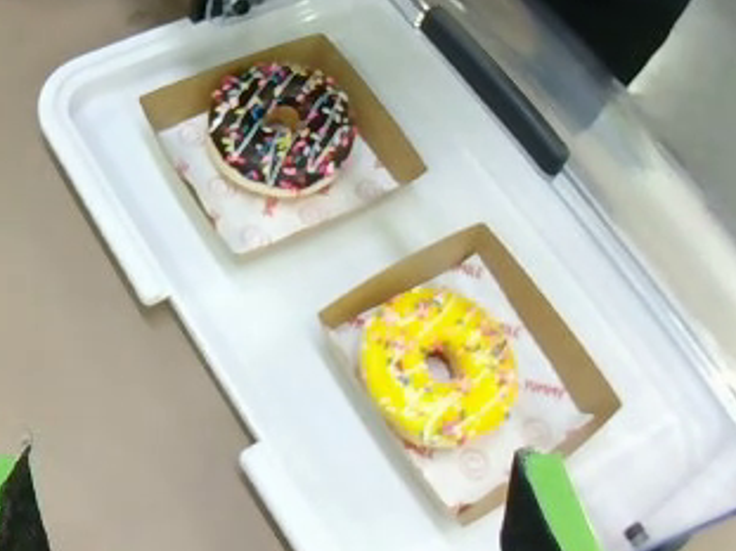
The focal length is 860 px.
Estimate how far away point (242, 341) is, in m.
0.48
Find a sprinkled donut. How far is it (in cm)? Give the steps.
Position in the image: (282, 133)
Edges: (208, 111), (350, 147)
Apparent span = sqrt((350 - 208)^2 + (147 - 111)^2) = 146 px
Real span ≈ 9.1 cm
Depth = focal length * real span / apparent span = 860 * 9.1 / 146 = 53.6 cm
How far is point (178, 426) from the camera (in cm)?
46.3
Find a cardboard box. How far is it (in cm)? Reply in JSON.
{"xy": [481, 459], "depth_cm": 45.5}
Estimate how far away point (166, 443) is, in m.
0.46
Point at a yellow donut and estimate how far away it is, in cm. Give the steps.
Position in the image: (424, 325)
Edges: (403, 294), (474, 435)
Apparent span = sqrt((474 - 403)^2 + (435 - 294)^2) = 158 px
Real span ≈ 8.9 cm
Depth = focal length * real span / apparent span = 860 * 8.9 / 158 = 48.4 cm
